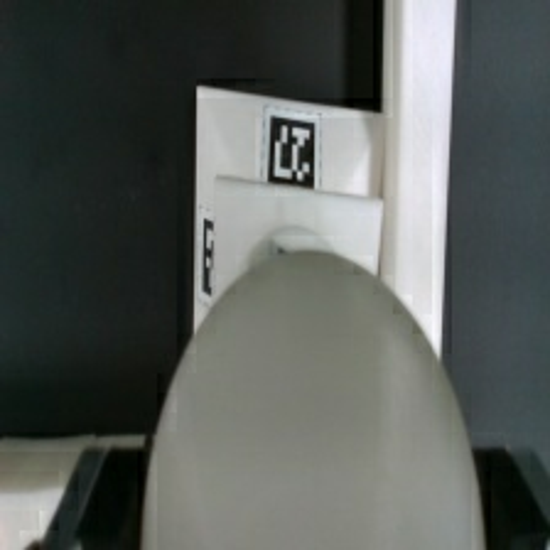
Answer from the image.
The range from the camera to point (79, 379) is 20.4 cm.
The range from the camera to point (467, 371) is 20.1 cm.
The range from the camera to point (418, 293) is 16.4 cm.
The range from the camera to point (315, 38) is 17.9 cm.
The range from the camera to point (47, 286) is 19.7 cm.
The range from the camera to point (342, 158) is 17.2 cm.
